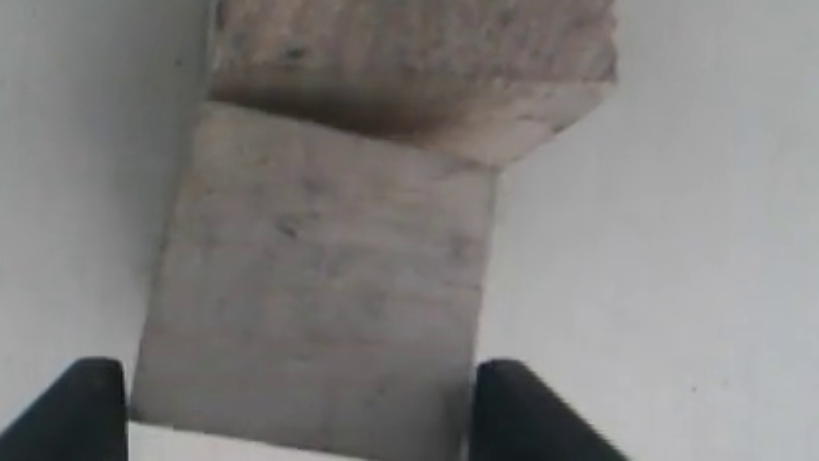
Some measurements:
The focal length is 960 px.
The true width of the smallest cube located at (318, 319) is 3.8 cm.
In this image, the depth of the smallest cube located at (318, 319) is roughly 11.0 cm.
